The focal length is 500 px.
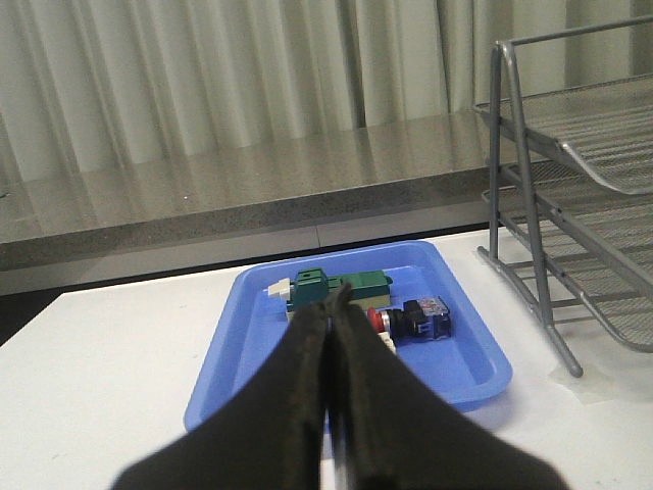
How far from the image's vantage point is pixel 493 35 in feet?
3.931

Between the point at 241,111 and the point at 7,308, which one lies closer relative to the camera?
the point at 7,308

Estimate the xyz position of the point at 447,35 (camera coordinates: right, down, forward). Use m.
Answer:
(0.287, -0.447, 1.203)

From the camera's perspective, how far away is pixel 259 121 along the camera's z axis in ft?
4.213

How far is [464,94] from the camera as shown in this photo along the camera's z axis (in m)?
1.236

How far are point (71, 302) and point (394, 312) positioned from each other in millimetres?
514

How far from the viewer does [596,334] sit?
1.507ft

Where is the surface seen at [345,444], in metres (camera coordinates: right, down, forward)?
(0.003, 0.038, 0.085)

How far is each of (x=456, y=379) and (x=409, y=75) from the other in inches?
36.62

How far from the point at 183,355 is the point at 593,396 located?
0.397m

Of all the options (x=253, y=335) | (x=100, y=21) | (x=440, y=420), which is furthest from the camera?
(x=100, y=21)

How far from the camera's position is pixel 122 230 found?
0.756 m

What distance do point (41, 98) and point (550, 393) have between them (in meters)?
1.324

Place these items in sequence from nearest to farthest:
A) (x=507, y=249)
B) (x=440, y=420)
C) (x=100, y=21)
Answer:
(x=440, y=420)
(x=507, y=249)
(x=100, y=21)

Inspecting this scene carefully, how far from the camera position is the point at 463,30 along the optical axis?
1181 mm

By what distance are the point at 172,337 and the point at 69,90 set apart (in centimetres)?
90.0

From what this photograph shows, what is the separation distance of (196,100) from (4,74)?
0.450m

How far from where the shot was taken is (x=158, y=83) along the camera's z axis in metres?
1.260

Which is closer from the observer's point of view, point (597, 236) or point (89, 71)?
point (597, 236)

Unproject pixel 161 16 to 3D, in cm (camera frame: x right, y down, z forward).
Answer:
(-38.7, -48.1, 118.0)

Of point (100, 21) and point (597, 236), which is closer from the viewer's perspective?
point (597, 236)

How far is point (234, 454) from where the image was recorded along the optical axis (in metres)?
0.063

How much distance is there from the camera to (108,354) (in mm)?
581
